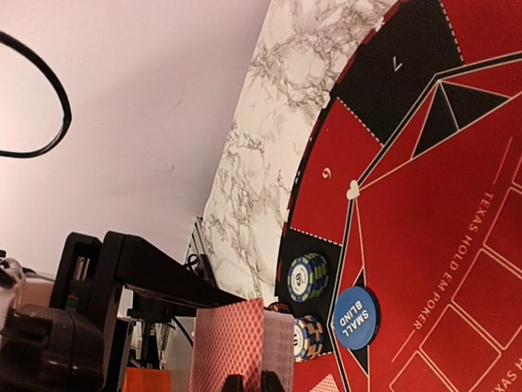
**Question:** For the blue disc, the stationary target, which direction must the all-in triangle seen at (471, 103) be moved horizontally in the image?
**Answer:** Left.

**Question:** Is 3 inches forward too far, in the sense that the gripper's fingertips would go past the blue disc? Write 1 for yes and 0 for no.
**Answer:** 0

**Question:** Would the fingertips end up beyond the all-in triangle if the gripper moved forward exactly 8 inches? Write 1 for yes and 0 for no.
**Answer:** 1

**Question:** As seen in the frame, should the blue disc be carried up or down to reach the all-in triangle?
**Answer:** Up.

